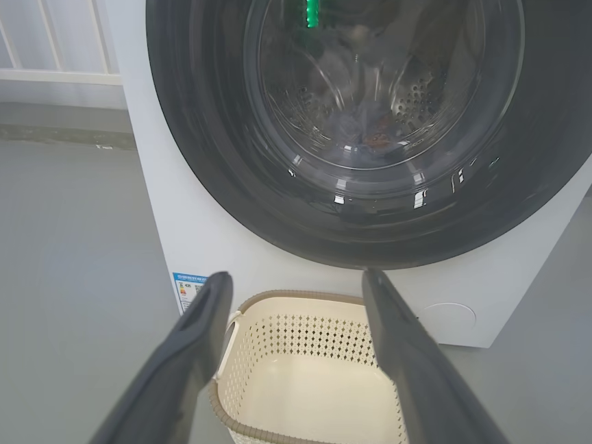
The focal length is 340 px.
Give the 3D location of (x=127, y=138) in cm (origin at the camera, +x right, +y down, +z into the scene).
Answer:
(-53.6, -26.7, 107.0)

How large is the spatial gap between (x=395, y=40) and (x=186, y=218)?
362 mm

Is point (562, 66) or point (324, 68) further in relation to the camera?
point (324, 68)

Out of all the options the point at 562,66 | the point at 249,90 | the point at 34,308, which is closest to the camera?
the point at 562,66

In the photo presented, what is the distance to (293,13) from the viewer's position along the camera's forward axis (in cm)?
35.9

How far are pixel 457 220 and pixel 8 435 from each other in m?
0.682

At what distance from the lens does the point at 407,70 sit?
38.9 centimetres

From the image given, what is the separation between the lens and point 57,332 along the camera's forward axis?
0.606m

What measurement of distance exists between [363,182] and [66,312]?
0.608 metres

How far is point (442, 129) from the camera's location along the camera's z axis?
40.9 centimetres

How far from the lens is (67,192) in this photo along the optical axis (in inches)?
36.08

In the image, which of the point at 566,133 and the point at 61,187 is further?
the point at 61,187

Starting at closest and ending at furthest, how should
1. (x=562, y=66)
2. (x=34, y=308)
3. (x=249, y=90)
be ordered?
(x=562, y=66) → (x=249, y=90) → (x=34, y=308)

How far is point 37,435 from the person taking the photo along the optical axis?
1.523ft

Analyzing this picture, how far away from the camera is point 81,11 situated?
0.943 metres

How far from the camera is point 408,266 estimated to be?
0.442 meters

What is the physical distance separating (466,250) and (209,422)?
43.9cm

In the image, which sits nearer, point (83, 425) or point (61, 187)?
point (83, 425)

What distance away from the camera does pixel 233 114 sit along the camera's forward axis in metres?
0.388

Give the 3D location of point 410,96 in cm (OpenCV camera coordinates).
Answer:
(14.2, -15.5, 40.4)

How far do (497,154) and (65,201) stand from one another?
98.6 cm

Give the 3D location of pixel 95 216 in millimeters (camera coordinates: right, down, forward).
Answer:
(-503, -15, 845)

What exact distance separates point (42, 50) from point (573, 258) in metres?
1.679
